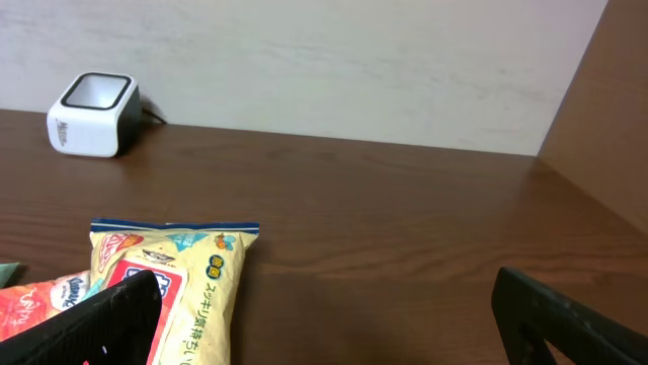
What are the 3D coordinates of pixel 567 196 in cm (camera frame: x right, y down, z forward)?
(40.7, 2.5, 53.8)

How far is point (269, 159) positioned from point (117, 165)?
20.8 centimetres

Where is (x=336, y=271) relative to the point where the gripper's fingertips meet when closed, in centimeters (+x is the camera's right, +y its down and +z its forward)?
(1.6, 5.5, 23.2)

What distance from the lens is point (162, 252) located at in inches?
8.63

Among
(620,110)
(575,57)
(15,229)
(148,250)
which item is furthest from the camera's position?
(575,57)

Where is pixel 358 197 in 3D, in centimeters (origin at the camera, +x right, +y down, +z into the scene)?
(5.2, 2.2, 45.0)

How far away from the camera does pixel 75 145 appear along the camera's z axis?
434 mm

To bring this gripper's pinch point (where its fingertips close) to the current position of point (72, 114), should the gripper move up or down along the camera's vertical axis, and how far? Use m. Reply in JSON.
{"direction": "up", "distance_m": 0.122}

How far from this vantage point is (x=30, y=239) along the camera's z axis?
12.25 inches

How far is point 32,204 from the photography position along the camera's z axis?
35.5 centimetres

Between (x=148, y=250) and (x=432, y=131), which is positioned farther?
(x=432, y=131)

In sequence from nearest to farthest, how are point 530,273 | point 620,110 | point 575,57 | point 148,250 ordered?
point 148,250 → point 530,273 → point 620,110 → point 575,57

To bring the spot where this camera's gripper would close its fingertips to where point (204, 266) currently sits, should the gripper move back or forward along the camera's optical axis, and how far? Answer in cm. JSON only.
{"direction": "forward", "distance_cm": 13.1}

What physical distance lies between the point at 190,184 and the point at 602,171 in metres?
0.644

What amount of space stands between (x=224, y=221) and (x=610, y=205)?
0.595m

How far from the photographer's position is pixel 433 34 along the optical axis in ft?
1.778

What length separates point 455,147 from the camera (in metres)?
0.648

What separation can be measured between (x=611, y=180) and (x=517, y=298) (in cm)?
60.6

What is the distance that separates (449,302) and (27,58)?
685 mm

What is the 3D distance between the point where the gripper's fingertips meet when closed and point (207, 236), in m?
0.172

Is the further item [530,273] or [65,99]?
[65,99]

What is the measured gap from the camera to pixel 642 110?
0.486 meters

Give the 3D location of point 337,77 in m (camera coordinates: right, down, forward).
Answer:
(0.028, -0.177, 0.562)

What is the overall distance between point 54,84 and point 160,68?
176 mm

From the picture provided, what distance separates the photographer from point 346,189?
0.464 metres

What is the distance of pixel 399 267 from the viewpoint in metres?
0.343

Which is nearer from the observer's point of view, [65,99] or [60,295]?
[60,295]
